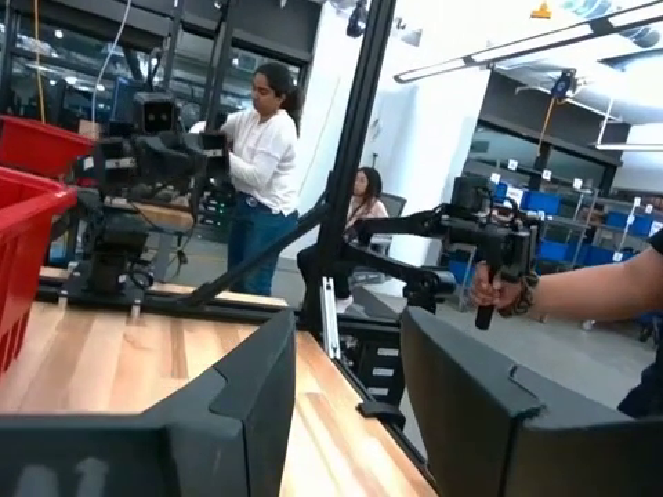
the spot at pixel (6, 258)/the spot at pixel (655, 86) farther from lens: The spot at pixel (655, 86)
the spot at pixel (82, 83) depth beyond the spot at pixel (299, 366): 356cm
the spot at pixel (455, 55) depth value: 398cm
